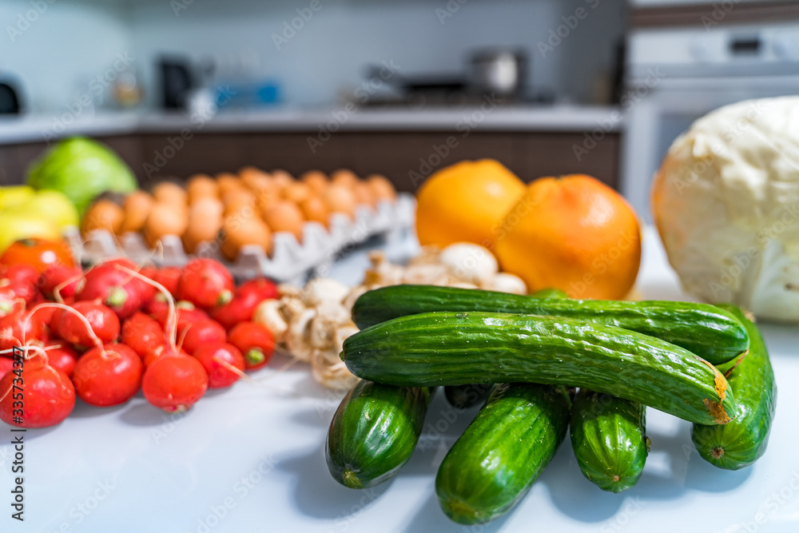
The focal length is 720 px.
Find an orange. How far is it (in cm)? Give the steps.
Location: (572, 238)
Endpoints: (503, 220), (639, 256)
Size in pixels = sqrt((639 - 503)**2 + (256 - 220)**2) = 141 px
Actual size ~ 9.1 cm
Distance from the camera = focal length * actual size / size in pixels = 720 * 9.1 / 141 = 46.5 cm
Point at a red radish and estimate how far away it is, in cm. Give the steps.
Location: (116, 288)
Endpoints: (85, 278), (152, 298)
Size in pixels = sqrt((152 - 85)**2 + (298 - 278)**2) = 70 px
Actual size ~ 4.2 cm
Distance from the camera = focal length * actual size / size in pixels = 720 * 4.2 / 70 = 43.2 cm
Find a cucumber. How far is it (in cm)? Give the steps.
Location: (539, 360)
Endpoints: (347, 338), (725, 379)
Size in pixels = sqrt((725 - 347)**2 + (379 - 338)**2) = 380 px
Actual size ~ 18.2 cm
Distance from the camera = focal length * actual size / size in pixels = 720 * 18.2 / 380 = 34.5 cm
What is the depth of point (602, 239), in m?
0.460
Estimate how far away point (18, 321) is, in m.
0.397
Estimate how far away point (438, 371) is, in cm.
35.0
